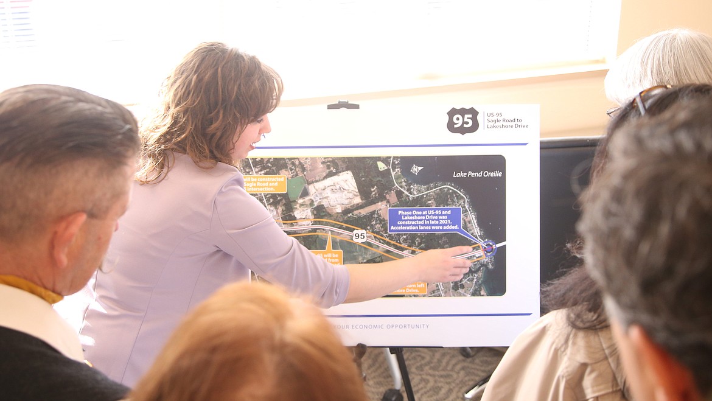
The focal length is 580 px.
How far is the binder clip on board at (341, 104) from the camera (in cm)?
206.4
